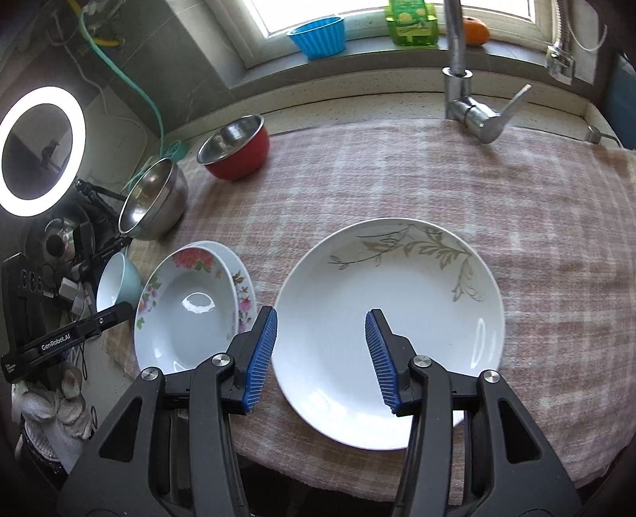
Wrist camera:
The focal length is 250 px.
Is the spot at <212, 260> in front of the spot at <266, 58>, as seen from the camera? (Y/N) Y.
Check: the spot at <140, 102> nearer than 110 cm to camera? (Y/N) Y.
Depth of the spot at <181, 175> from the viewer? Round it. Approximately 32 cm.
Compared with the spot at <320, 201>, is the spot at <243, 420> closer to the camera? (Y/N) Y.
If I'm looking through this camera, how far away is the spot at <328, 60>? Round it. Approximately 35 cm.
